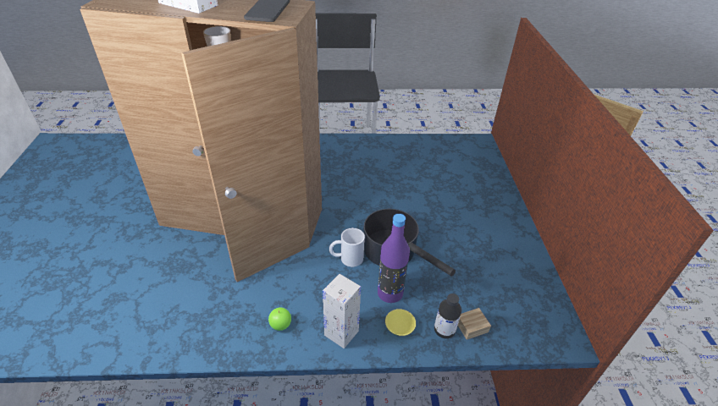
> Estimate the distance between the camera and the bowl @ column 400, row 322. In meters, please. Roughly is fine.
About 1.3 m
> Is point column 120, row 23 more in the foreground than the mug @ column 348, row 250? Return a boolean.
True
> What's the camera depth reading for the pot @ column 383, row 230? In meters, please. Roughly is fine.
About 1.5 m
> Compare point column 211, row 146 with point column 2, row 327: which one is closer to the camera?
Point column 211, row 146
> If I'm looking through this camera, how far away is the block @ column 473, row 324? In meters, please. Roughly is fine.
About 1.2 m
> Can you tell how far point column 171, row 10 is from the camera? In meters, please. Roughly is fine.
About 1.1 m
